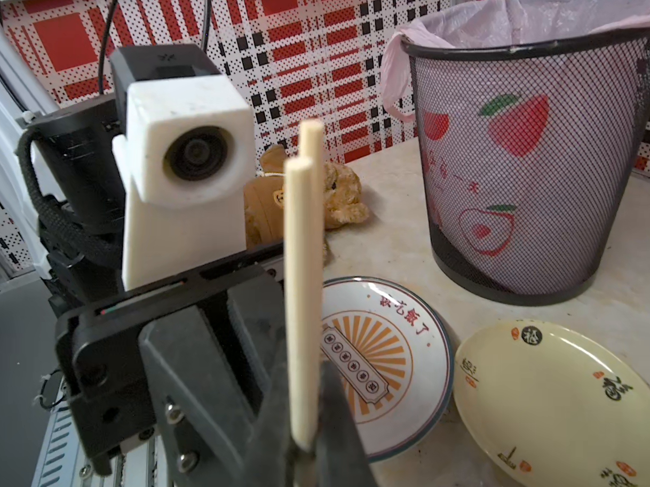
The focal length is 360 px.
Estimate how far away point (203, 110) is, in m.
0.111
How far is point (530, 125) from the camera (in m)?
0.302
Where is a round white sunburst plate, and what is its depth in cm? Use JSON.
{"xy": [384, 335], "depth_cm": 40.0}
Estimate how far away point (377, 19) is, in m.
0.738
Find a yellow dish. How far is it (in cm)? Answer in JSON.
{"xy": [562, 413], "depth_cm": 30.7}
